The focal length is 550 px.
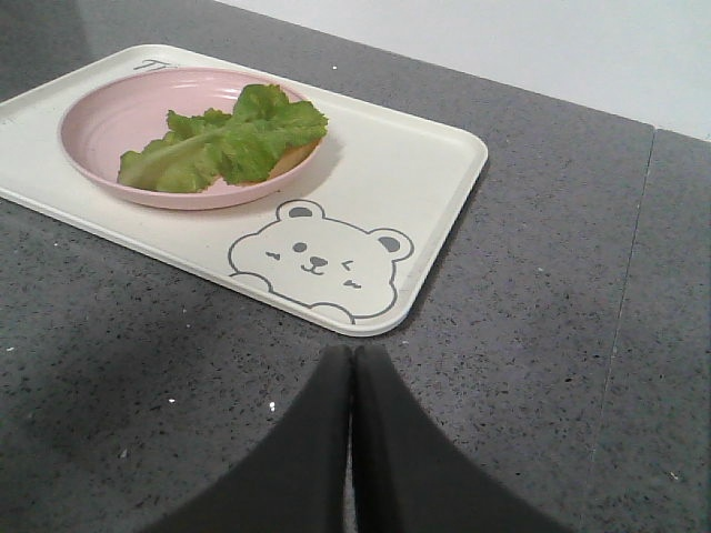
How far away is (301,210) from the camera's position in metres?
0.411

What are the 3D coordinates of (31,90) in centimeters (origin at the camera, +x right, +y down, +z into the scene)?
(-28.0, -13.3, 48.3)

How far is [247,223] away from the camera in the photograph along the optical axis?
39.2 centimetres

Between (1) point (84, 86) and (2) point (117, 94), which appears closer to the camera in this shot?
(2) point (117, 94)

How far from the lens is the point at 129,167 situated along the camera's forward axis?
383 mm

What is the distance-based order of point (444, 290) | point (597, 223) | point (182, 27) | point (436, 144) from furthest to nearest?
point (182, 27)
point (436, 144)
point (597, 223)
point (444, 290)

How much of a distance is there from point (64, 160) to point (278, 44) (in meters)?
0.319

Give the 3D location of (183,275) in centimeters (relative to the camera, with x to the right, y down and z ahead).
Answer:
(-10.7, 2.0, 34.7)

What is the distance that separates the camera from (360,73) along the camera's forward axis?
62.2 centimetres

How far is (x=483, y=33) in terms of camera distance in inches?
24.61

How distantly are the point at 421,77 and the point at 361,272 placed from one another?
346mm

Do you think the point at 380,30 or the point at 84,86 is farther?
the point at 380,30

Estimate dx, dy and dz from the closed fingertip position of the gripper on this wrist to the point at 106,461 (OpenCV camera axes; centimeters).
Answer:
(-11.3, 6.9, 13.1)

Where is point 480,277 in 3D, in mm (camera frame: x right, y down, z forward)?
(86, 23, 380)

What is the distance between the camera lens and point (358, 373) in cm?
10.1

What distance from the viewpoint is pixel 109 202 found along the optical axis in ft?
1.280

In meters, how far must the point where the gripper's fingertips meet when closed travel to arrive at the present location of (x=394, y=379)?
0.023

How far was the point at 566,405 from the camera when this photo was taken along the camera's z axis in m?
0.306

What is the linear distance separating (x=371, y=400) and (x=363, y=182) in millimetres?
365

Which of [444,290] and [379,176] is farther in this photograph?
[379,176]

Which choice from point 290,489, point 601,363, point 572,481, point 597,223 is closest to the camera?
point 290,489

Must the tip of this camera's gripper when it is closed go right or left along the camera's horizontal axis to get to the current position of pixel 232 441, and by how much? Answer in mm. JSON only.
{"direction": "left", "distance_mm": 59}

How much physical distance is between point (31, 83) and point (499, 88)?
0.478 meters

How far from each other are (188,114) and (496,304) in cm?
30.9

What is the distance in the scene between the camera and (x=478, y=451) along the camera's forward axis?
0.278 metres

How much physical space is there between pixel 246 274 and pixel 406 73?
0.379 metres

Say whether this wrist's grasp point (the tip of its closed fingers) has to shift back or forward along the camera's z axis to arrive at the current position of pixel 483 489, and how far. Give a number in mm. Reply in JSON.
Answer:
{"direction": "back", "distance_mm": 53}
